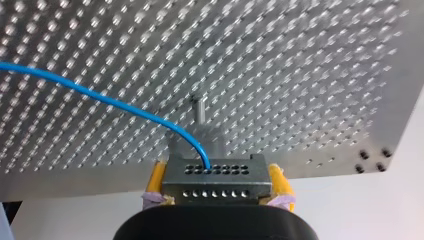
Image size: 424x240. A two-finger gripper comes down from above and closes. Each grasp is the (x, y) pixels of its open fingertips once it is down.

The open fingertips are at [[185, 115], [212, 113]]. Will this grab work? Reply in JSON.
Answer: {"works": true}

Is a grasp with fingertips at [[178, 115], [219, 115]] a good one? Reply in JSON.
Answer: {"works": true}

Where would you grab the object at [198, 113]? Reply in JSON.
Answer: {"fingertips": [[183, 110], [214, 111]]}

